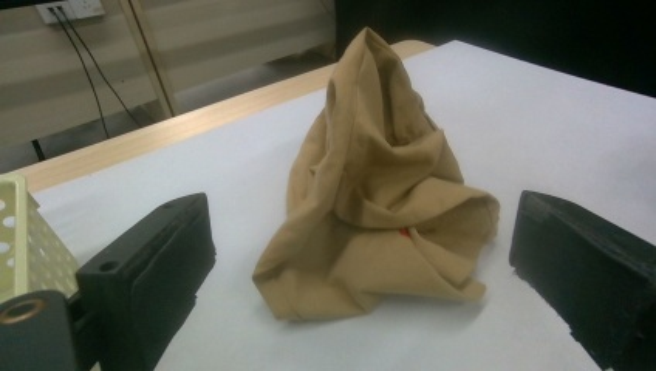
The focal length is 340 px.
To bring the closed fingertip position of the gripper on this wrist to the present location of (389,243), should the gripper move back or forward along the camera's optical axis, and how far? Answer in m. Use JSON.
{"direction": "forward", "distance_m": 0.104}

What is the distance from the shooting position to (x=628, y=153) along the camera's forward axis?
0.340 m

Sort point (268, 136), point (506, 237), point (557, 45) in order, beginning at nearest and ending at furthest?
point (506, 237) → point (268, 136) → point (557, 45)

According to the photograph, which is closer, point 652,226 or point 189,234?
point 189,234

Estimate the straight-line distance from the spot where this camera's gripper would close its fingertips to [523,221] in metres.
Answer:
0.048

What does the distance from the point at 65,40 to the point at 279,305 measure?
4.269 feet

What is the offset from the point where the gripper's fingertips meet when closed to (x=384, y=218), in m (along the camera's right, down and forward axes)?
(0.027, 0.016, 0.107)

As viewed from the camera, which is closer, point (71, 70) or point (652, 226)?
point (652, 226)

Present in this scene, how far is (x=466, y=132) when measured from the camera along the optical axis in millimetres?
376

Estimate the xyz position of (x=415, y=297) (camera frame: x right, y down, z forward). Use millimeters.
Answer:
(60, 77, 227)

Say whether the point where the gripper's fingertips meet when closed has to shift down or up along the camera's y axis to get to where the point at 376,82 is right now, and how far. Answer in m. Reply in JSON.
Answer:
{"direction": "up", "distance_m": 0.078}

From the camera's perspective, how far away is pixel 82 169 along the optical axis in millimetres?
375

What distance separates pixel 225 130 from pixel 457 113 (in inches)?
11.00

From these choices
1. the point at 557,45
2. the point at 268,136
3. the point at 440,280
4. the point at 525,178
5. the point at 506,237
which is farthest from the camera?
the point at 557,45

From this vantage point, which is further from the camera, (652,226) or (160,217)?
(652,226)

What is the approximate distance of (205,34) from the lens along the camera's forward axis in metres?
1.369

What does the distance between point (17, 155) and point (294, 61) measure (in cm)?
139.2

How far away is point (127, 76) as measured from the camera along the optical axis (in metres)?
1.242

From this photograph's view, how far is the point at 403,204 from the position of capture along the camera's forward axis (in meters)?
0.224

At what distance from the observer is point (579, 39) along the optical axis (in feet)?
1.908

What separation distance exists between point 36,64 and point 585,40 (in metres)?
1.449

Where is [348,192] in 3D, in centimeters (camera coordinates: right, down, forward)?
(1.5, 0.5, 23.4)

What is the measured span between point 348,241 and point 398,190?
0.050 m

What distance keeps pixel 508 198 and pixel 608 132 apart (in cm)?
18.4

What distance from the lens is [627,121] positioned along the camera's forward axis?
1.264ft

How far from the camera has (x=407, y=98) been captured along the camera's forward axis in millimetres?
257

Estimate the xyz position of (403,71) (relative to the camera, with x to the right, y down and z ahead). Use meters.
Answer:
(0.056, -0.083, 0.245)
